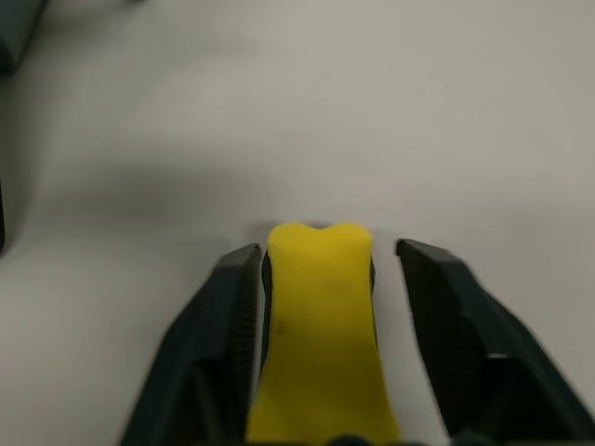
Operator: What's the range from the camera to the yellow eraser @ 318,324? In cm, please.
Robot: Around 10.2 cm.
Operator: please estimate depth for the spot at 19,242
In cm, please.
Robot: Around 13.3 cm.
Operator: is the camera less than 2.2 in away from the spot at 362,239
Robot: Nope.
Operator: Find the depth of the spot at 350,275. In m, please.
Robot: Around 0.112 m.
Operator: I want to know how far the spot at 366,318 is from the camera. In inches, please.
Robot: Around 4.1 in.
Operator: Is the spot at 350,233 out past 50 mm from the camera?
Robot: Yep.
